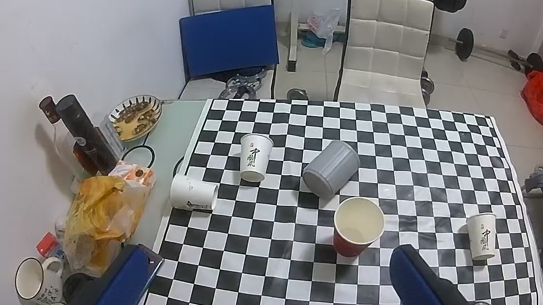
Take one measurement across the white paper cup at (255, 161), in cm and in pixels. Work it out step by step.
True size ≈ 10.3 cm
Edge pixels: (254, 182), (257, 134)
Apparent size = sqrt((257 - 254)^2 + (182 - 134)^2) = 48 px
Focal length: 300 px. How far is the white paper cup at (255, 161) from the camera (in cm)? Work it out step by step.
Depth = focal length * true size / apparent size = 300 * 10.3 / 48 = 64.4 cm
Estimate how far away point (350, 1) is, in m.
1.14
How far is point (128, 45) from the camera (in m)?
0.85
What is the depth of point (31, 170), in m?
0.50
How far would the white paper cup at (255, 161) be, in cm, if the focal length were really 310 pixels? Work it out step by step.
Depth = focal length * true size / apparent size = 310 * 10.3 / 48 = 66.5 cm
